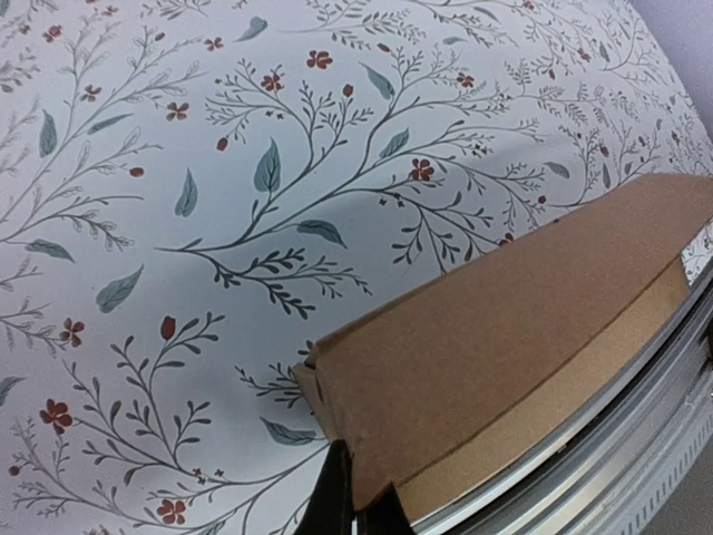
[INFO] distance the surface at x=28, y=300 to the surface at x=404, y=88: 26 centimetres
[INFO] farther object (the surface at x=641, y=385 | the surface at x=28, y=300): The surface at x=641, y=385
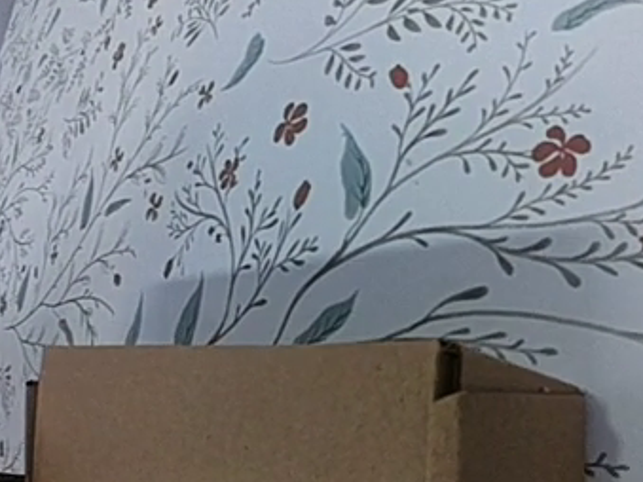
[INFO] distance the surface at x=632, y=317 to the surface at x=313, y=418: 7 centimetres
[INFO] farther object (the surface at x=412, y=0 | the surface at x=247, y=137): The surface at x=247, y=137
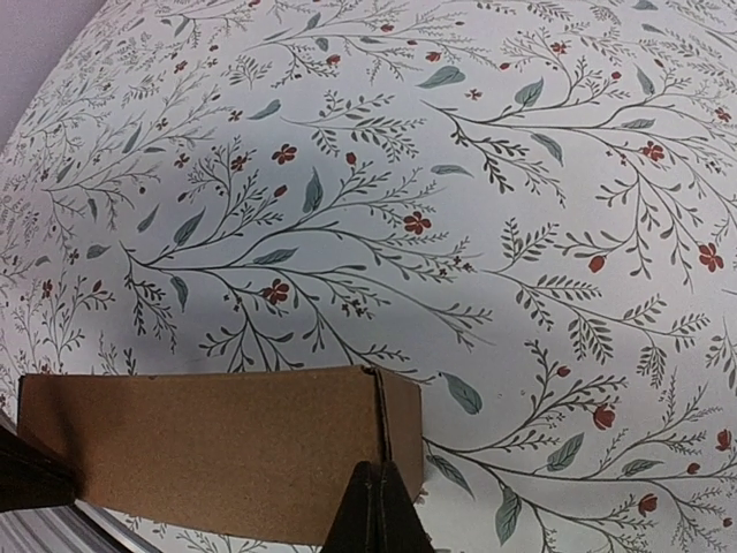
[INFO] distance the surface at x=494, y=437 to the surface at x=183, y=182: 27 centimetres
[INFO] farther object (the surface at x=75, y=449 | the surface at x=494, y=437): The surface at x=494, y=437
